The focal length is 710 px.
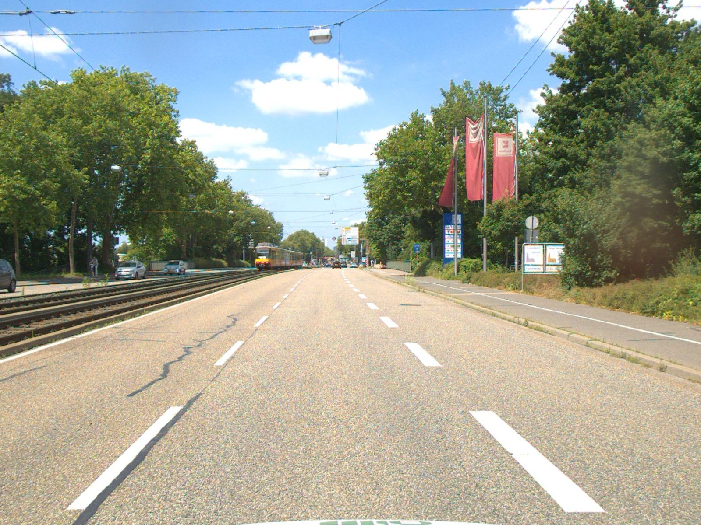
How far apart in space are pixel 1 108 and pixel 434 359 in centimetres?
5940

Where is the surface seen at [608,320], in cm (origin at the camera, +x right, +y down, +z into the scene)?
(586, 126, 1620)

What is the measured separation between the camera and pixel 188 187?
74030 mm

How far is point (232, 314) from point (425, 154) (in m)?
37.4

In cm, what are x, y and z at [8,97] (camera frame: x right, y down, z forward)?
(-2893, -1331, 5917)

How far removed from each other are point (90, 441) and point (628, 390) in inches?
237

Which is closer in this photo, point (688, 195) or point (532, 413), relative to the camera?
point (532, 413)

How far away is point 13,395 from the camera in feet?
25.5

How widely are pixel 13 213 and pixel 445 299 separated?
35973 mm

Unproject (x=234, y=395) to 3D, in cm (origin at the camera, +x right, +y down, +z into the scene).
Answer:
(-129, 141, 785)

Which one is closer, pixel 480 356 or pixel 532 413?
pixel 532 413

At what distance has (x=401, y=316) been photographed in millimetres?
18875

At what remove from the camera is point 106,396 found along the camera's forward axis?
771cm

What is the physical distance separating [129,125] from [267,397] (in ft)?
189

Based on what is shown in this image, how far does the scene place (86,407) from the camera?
7178mm

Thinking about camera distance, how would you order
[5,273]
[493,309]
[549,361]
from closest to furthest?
[549,361] → [493,309] → [5,273]

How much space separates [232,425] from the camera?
6456 mm

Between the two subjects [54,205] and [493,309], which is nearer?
[493,309]

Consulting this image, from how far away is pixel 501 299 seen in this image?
24350mm

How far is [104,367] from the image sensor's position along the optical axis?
31.9 ft

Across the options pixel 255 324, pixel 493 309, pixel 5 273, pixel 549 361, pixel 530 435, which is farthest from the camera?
pixel 5 273

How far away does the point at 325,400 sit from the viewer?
7.69m

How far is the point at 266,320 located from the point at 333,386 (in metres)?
9.23
